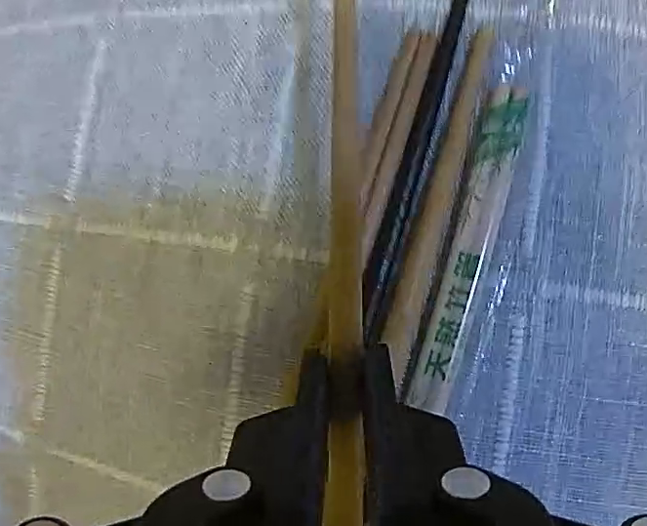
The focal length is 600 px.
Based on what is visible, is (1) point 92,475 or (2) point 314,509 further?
(1) point 92,475

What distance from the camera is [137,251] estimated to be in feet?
0.563

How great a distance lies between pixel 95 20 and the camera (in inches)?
7.31

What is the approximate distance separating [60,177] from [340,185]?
0.098 meters

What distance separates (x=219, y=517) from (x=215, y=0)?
0.501 ft

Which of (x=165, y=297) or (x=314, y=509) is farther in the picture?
(x=165, y=297)

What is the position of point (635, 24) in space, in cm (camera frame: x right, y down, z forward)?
(8.3, -6.3, 13.6)

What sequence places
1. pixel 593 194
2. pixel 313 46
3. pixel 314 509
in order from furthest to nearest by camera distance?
1. pixel 313 46
2. pixel 593 194
3. pixel 314 509

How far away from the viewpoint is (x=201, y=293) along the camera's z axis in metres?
0.164

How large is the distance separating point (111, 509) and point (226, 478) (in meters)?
0.111

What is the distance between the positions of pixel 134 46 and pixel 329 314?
0.357ft

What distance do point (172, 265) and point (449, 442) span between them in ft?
0.336

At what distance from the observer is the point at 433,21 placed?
0.152 meters

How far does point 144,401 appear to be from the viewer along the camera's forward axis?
0.167m

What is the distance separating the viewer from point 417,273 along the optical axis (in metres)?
0.142

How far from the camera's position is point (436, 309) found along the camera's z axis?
0.141 meters

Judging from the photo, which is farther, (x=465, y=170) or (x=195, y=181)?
(x=195, y=181)

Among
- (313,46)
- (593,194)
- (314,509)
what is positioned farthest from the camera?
(313,46)

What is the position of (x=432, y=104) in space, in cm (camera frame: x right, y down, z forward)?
(2.8, -4.0, 14.8)

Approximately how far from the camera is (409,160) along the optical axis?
0.485 ft

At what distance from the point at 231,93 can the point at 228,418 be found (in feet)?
0.300

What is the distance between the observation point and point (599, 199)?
0.448 ft

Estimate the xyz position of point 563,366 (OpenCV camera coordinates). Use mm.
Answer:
(58, 26, 136)
